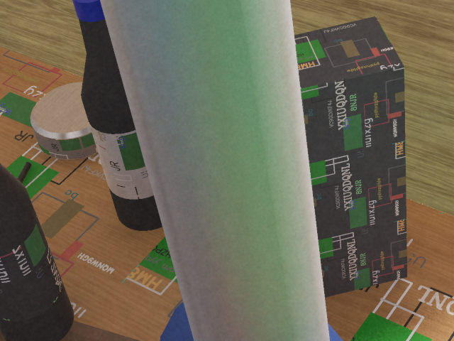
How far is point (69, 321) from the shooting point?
2.581 feet

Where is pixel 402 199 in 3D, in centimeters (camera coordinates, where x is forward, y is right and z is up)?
(72.2, 13.0, -2.1)

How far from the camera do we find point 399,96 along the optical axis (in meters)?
0.655

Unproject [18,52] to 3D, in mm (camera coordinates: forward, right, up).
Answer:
(1388, -298, 169)

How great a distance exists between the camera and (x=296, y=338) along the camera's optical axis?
0.522 meters

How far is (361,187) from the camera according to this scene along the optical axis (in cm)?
70.6

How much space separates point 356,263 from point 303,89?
0.185m

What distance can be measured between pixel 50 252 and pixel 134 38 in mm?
391

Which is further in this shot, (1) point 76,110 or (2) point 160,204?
(1) point 76,110

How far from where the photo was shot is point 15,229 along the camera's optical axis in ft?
2.280

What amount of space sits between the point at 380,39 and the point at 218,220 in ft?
0.861

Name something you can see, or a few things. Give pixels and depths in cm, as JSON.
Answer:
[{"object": "can", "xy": [63, 124], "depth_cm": 93.1}]

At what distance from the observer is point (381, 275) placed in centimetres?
77.6

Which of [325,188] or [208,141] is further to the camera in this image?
[325,188]

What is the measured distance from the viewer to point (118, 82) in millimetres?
760

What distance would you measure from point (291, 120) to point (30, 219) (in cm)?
32.9

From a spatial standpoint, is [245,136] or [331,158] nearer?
[245,136]

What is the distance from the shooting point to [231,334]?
511mm
